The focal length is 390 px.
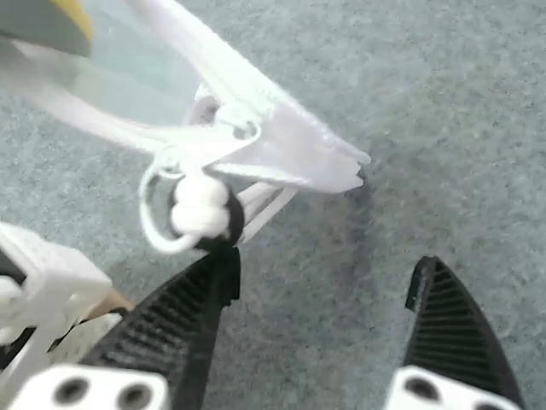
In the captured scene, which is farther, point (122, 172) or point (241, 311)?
point (122, 172)

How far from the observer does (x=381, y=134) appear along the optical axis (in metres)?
0.288

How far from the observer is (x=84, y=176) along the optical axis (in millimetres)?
316

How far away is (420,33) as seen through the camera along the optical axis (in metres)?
0.306

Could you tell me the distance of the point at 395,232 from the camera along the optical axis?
0.269m

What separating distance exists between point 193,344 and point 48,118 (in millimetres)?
317

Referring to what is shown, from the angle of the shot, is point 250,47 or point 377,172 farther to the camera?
point 250,47

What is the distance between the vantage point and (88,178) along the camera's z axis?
315 millimetres

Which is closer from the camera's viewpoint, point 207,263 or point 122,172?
point 207,263

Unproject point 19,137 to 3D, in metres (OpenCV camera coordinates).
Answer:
(-0.215, -0.054, 0.336)

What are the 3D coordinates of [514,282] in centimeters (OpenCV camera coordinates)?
(15.8, 5.3, 24.9)

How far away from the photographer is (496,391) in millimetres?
75

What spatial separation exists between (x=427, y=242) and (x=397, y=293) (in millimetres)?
40

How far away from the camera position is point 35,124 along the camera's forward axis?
1.104 ft

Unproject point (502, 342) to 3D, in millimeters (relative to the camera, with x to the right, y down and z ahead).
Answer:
(146, 89, 243)

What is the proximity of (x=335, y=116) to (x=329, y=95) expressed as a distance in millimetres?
19

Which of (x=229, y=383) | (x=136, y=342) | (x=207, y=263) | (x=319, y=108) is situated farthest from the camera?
(x=319, y=108)

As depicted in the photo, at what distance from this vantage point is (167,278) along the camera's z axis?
28.4 cm

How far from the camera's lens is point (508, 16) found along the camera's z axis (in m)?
0.300

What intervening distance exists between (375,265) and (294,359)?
0.083 metres

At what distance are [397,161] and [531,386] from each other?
163 millimetres

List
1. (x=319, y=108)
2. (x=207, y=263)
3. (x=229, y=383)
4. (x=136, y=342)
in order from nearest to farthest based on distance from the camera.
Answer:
(x=136, y=342), (x=207, y=263), (x=229, y=383), (x=319, y=108)
